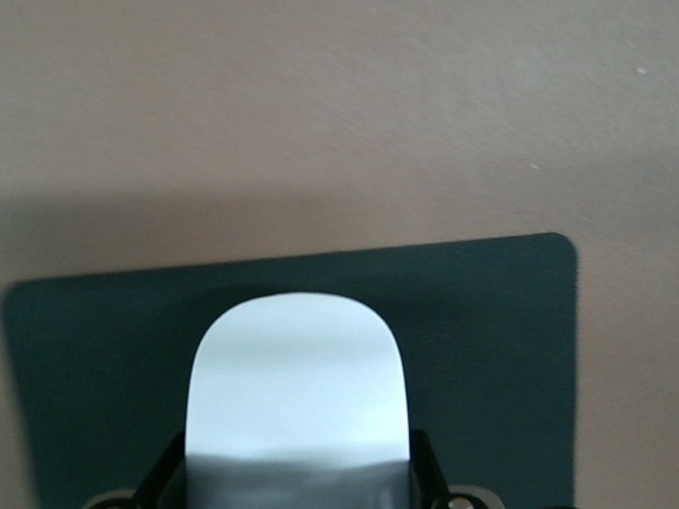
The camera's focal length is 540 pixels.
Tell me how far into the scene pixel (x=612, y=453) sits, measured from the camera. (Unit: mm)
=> About 211 millimetres.
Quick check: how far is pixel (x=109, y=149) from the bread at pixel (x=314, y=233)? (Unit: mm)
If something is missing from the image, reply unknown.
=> unknown
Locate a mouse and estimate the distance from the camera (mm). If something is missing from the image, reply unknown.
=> (x=299, y=428), 140 millimetres
